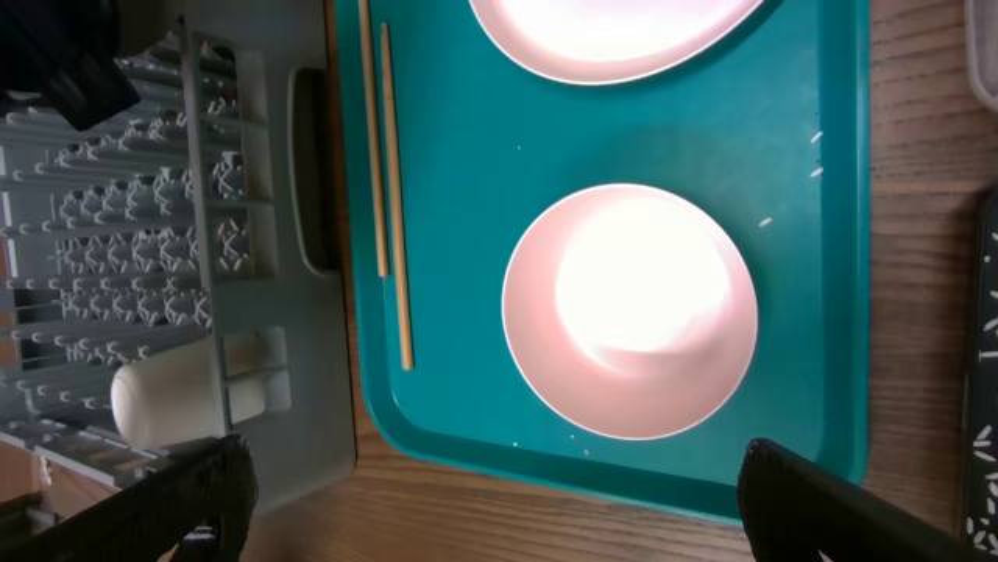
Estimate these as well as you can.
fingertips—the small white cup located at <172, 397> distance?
31.3 centimeters
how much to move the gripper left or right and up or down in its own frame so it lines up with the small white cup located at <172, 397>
left by 21.0 centimeters; down by 13.3 centimeters
